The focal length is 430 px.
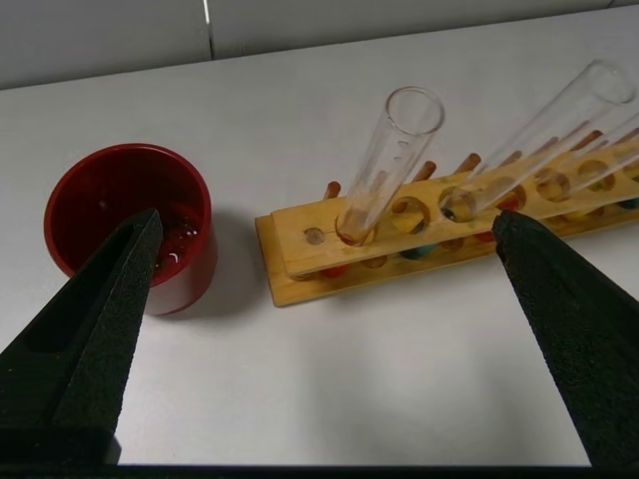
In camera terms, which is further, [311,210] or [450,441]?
[450,441]

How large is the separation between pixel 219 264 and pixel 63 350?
231 mm

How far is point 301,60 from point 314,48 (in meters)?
0.019

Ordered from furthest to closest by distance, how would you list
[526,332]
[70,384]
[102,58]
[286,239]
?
[102,58] > [526,332] > [286,239] > [70,384]

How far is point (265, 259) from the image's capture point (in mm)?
292

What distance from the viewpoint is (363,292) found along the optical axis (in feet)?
1.005

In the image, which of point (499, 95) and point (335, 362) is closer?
point (335, 362)

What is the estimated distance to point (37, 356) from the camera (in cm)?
7.1

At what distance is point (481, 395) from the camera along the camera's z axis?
290 millimetres

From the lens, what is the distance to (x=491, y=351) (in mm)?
302

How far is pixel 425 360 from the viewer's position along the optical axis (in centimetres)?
29.4

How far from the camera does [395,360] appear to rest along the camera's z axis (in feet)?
0.958

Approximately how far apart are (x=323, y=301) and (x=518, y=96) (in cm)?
25.9

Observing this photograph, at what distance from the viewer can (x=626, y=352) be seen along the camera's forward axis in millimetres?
77

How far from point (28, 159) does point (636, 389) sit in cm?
37.4

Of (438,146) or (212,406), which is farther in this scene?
(438,146)

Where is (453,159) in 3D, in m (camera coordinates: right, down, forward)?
(0.109, -0.065, 0.357)

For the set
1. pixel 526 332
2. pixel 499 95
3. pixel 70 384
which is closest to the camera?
pixel 70 384

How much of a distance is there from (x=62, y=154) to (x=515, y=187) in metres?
0.318

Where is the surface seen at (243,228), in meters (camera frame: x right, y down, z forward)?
(-0.056, -0.008, 0.313)

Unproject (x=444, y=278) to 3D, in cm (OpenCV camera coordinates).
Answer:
(9.0, 2.8, 31.8)

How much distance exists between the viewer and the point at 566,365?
9.4cm

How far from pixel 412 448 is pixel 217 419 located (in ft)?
0.405
